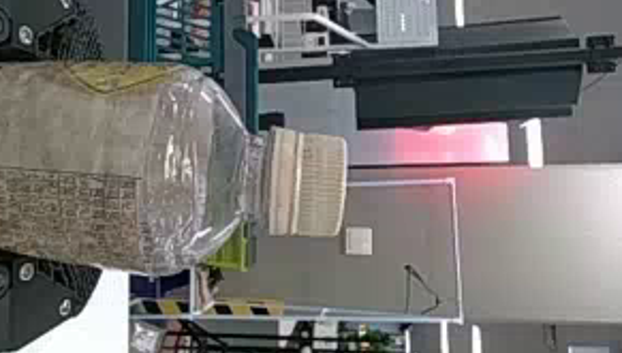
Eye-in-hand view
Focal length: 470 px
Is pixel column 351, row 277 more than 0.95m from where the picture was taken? Yep
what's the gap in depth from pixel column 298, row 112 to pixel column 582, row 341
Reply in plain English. How much farther pixel column 582, row 341 is than pixel column 298, row 112 from the camera: 0.72m.
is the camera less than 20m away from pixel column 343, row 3 Yep
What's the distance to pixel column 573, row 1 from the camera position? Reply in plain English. Pixel column 573, row 1 appears at a camera distance of 3.36m.
